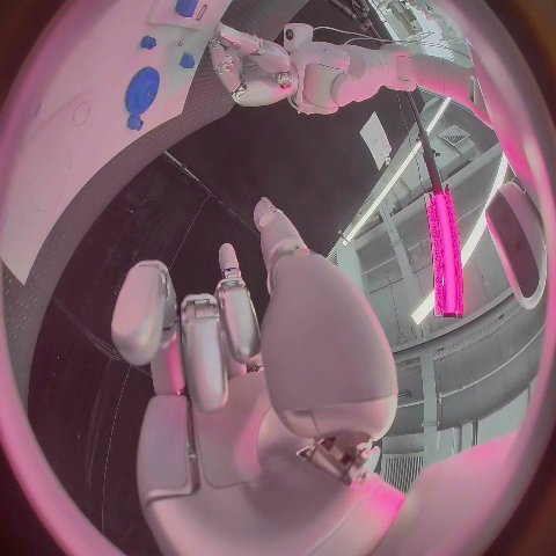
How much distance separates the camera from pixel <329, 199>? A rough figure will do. 102 cm
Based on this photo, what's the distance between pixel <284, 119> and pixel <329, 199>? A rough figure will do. 53 cm
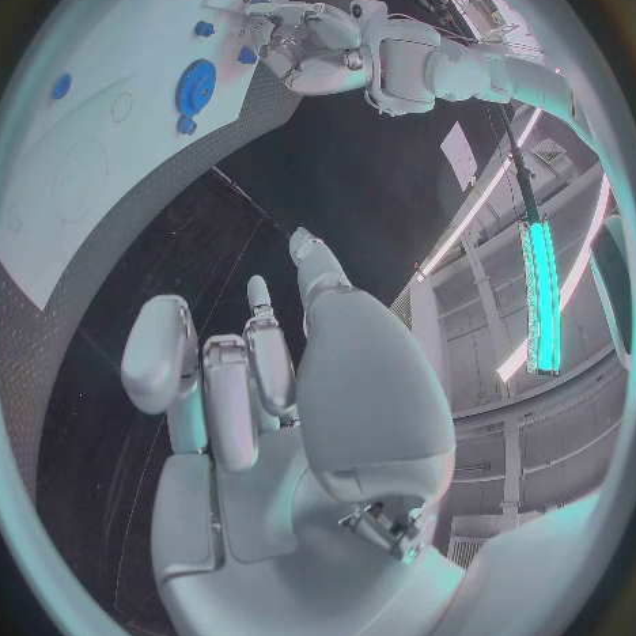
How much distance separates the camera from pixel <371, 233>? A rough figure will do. 100 cm
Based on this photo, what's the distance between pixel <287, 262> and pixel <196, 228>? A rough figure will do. 45 cm
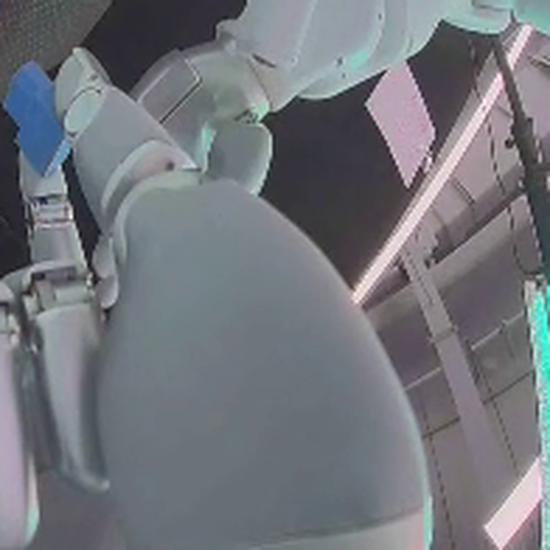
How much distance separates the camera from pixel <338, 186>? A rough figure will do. 116 cm
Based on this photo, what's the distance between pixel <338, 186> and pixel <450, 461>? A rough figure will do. 229 cm
